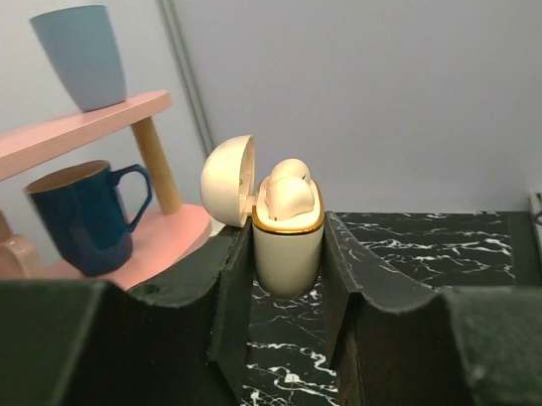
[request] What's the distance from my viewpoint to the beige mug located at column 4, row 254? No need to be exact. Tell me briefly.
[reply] Looks like 31 cm.
